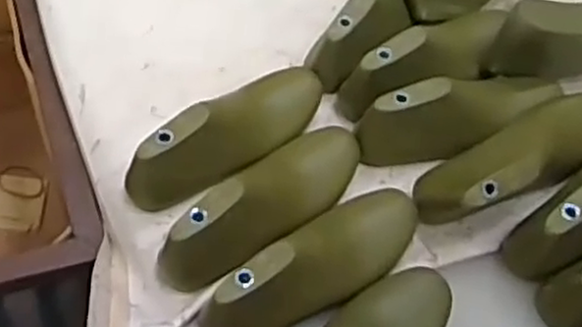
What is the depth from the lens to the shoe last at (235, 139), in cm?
74.6
